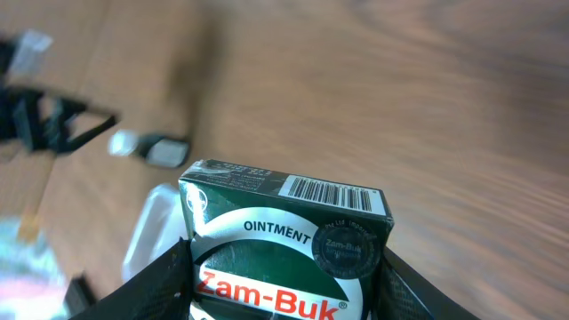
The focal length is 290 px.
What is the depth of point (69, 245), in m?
0.679
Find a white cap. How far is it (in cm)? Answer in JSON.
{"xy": [123, 142], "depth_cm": 39.2}
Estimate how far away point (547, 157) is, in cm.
22.7
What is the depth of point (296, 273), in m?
0.082
